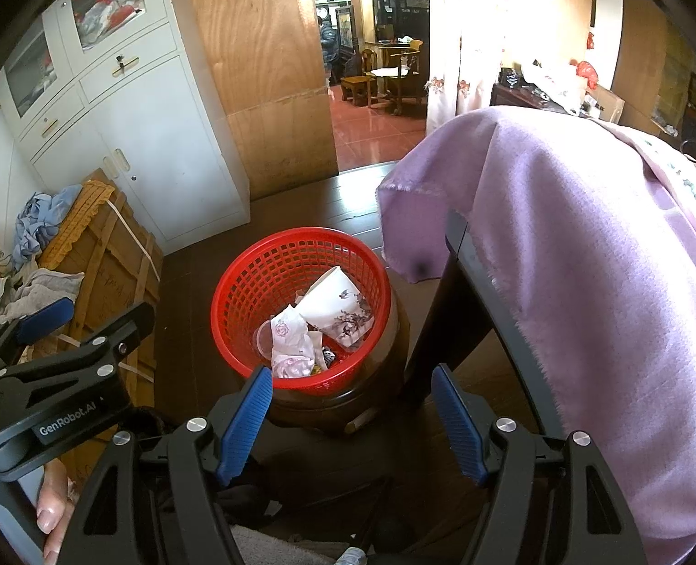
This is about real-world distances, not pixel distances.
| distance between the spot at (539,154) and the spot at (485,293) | 11.2 cm |
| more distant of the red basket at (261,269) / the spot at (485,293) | the red basket at (261,269) |
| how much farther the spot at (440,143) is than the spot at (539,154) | 6.5 cm |
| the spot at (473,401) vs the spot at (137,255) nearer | the spot at (473,401) |
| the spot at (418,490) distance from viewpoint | 59.5 cm |
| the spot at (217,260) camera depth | 113.2 cm |
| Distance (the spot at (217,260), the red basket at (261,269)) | 88.9 cm |
